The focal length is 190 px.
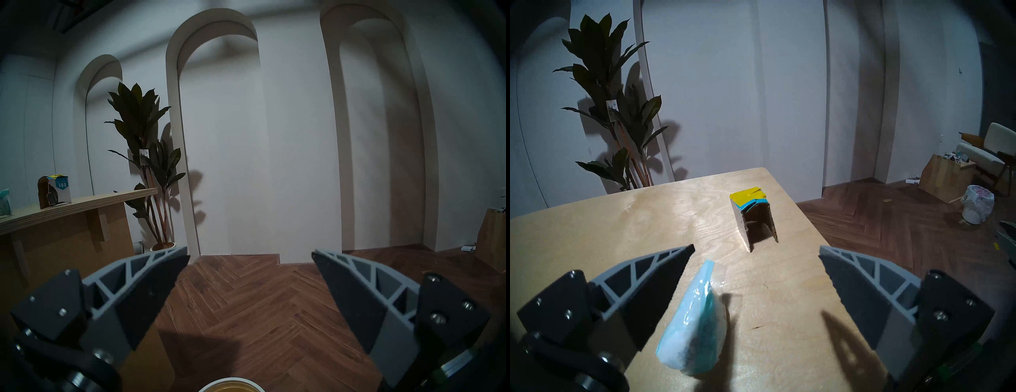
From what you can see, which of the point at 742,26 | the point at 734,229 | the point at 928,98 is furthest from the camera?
the point at 928,98

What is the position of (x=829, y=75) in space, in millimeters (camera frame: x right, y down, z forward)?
(616, -1025, 1540)

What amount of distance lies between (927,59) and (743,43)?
71.50 inches

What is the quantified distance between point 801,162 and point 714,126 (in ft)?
2.546

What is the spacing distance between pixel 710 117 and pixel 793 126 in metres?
0.655

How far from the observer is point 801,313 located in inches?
6.76

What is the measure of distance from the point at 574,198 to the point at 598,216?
165.8cm

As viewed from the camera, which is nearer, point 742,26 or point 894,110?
point 742,26

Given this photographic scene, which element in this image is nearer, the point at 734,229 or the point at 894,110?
the point at 734,229

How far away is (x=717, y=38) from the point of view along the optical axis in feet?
4.070

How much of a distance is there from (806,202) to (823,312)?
163.8 centimetres

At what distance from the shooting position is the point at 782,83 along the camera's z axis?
1.310 m

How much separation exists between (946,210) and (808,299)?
2.009m

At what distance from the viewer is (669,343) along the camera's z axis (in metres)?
0.119

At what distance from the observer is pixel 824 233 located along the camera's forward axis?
136.5 centimetres

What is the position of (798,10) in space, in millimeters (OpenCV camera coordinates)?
(280, -1262, 1106)

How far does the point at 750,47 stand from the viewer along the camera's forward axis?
1.314 meters

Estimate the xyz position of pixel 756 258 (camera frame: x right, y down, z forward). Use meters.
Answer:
(-0.001, 0.080, 0.239)

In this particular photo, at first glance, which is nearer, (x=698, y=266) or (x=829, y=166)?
(x=698, y=266)

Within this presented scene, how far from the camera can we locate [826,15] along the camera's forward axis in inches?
51.53

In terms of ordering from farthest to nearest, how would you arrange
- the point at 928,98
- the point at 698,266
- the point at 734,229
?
the point at 928,98 → the point at 734,229 → the point at 698,266

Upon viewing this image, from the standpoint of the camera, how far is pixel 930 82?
155.6 centimetres

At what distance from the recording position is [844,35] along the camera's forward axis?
1.409 meters
